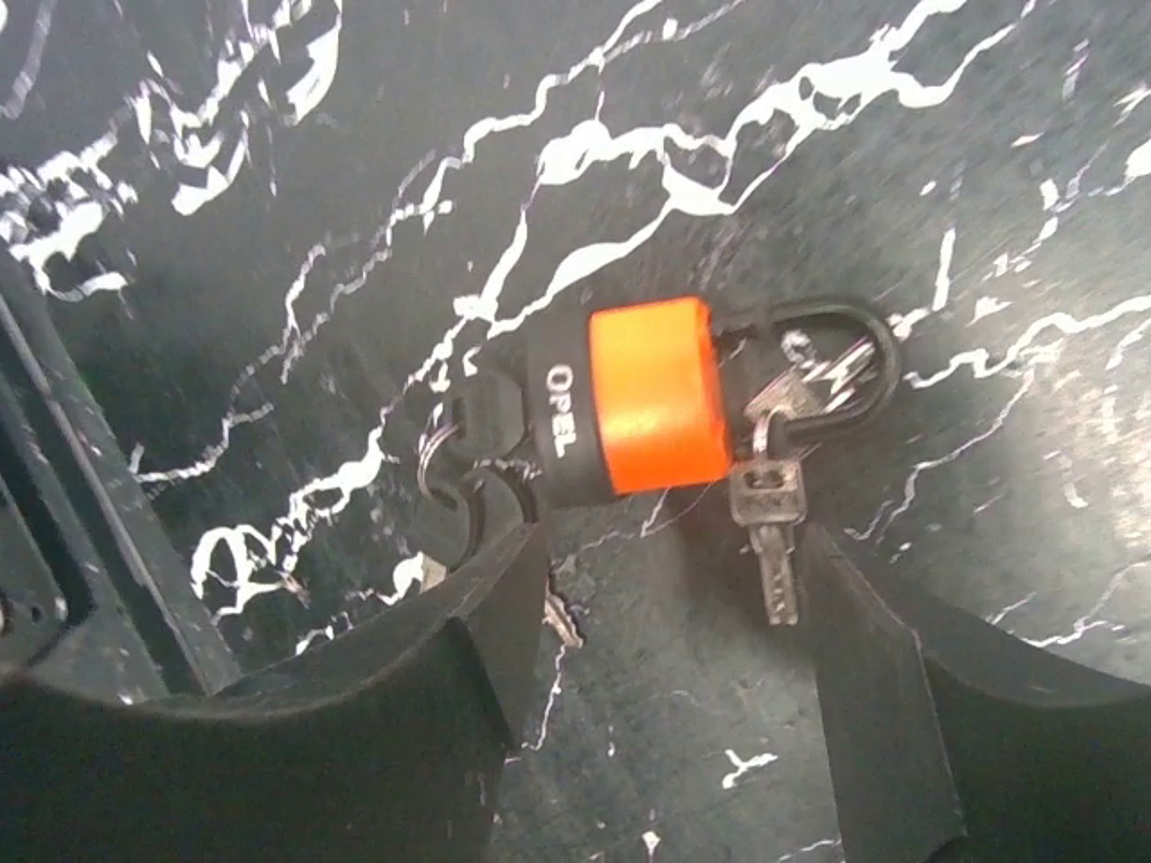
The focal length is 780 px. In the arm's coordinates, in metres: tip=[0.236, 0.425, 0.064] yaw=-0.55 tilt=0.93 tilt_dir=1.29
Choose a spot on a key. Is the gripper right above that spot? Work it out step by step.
Key: pixel (765, 489)
Where the gripper would land: (732, 519)
Offset right in the image ≈ 0.008 m
Offset up in the image ≈ 0.007 m
Image right, in the arm's axes = (cos(yaw), sin(yaw)) = (cos(-0.55), sin(-0.55)) = (0.853, -0.523)
Image up, in the arm's axes = (-sin(yaw), cos(yaw)) = (0.523, 0.853)
Move = offset right × image right + offset up × image up = 0.008 × (0.853, -0.523) + 0.007 × (0.523, 0.853) = (0.010, 0.002) m
Target = tip + move = (0.236, 0.425) + (0.010, 0.002) = (0.246, 0.427) m
Length of the move = √(0.010² + 0.002²) = 0.010 m
Lined up (within 0.02 m)? 0.010 < 0.02, so yes
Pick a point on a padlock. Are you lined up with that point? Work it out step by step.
Padlock: pixel (628, 412)
Where the gripper would land: (732, 519)
Offset right in the image ≈ -0.017 m
Offset up in the image ≈ 0.025 m
Image right, in the arm's axes = (cos(yaw), sin(yaw)) = (cos(-0.55), sin(-0.55)) = (0.853, -0.523)
Image up, in the arm's axes = (-sin(yaw), cos(yaw)) = (0.523, 0.853)
Move = offset right × image right + offset up × image up = -0.017 × (0.853, -0.523) + 0.025 × (0.523, 0.853) = (-0.001, 0.030) m
Target = tip + move = (0.236, 0.425) + (-0.001, 0.030) = (0.235, 0.455) m
Length of the move = √((-0.001)² + 0.030²) = 0.030 m
Lined up (within 0.02 m)? 0.030 ≥ 0.02, so no
